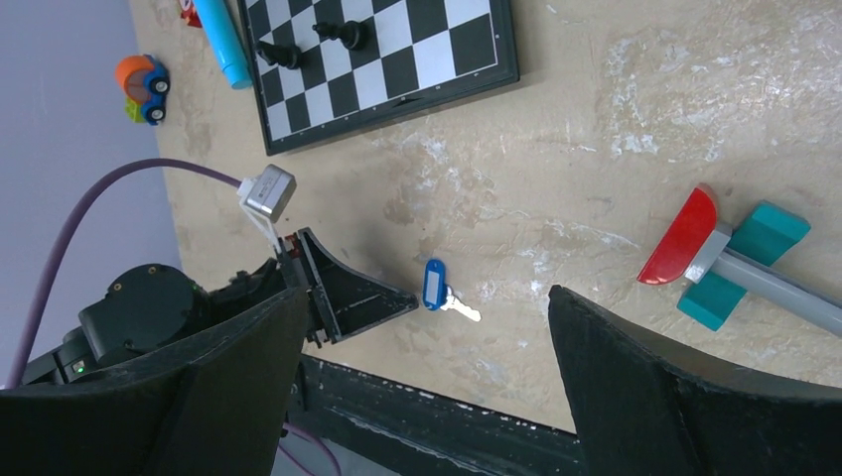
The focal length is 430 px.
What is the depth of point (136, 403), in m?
0.065
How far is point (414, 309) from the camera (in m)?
0.431
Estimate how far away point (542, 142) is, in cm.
31.8
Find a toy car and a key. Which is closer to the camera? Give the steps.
Toy car: at (141, 74), depth ≈ 61.9 cm
Key: at (454, 304), depth ≈ 39.8 cm
Comparison: 39.8 < 61.9
Closer: key
